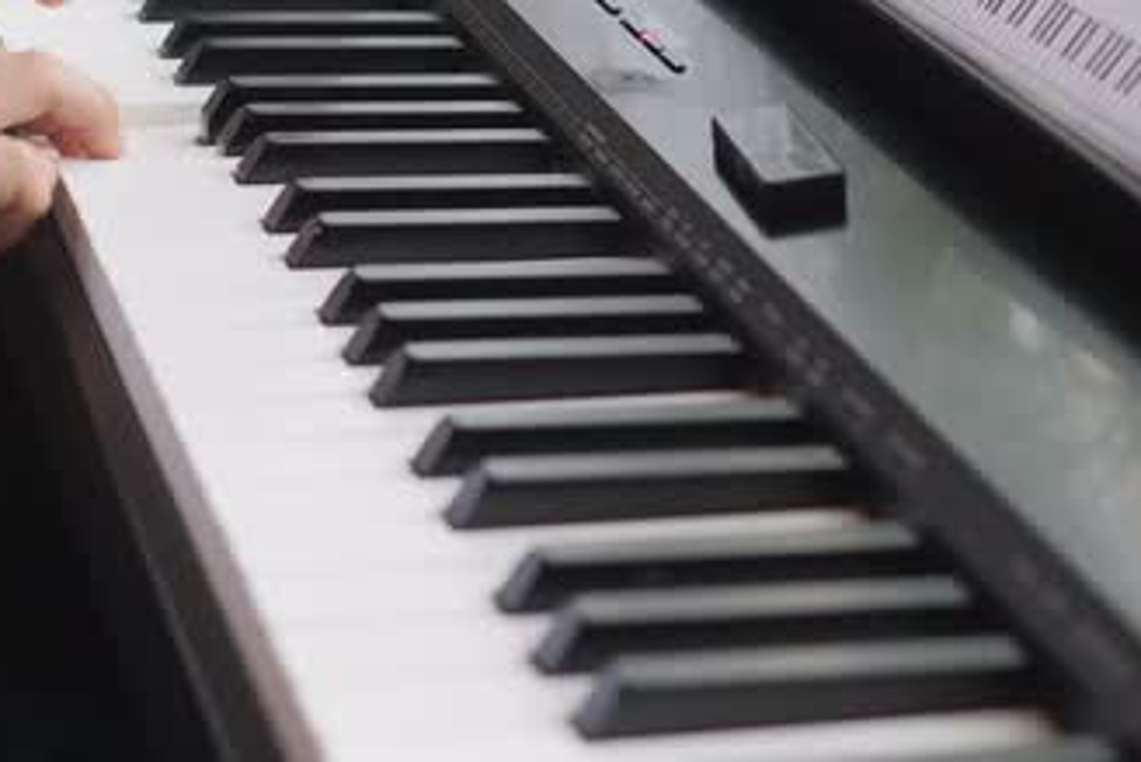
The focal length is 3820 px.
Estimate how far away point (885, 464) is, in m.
0.715
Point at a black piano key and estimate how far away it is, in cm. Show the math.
Location: (801, 687)
Edges: (572, 718), (1027, 666)
Size in the image = sqrt((1027 - 572)**2 + (718 - 666)**2) = 458 px
Actual size ~ 8.0 cm
Depth = focal length * actual size / size in the image = 3820 * 8.0 / 458 = 66.7 cm
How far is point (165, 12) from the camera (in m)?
0.948
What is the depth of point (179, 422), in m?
0.746
